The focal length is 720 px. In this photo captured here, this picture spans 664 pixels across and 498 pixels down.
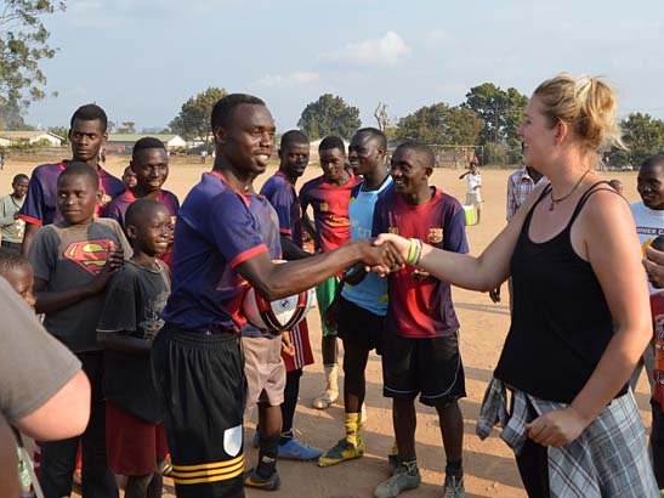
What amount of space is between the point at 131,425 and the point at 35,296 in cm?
88

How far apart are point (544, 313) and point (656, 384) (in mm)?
1619

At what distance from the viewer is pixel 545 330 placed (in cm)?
279

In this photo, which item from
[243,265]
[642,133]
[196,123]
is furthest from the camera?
[196,123]

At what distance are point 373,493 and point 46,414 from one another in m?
3.50

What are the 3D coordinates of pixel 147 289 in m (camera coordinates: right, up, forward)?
(-1.02, -0.23, 4.03)

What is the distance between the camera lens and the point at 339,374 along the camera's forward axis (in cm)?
731

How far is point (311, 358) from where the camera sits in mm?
5678

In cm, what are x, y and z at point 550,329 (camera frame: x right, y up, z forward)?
(85, -31, 277)

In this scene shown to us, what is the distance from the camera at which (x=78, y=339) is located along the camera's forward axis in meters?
4.08

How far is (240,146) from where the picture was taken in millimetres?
3495

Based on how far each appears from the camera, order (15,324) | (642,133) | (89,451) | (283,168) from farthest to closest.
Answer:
(642,133)
(283,168)
(89,451)
(15,324)

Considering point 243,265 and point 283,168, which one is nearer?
point 243,265

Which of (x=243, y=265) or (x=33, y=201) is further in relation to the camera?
(x=33, y=201)

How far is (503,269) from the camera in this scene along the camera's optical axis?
3.23 metres

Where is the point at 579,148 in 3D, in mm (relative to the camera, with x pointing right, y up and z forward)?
(982, 397, 2839)

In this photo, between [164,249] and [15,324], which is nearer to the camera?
[15,324]

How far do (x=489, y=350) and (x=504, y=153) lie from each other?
52.8 metres

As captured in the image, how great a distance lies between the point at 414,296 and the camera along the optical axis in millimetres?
4644

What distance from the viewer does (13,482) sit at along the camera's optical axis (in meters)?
1.31

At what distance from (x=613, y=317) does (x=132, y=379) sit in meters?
2.56

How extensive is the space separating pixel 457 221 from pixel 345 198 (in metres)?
2.09

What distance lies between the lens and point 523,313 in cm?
289
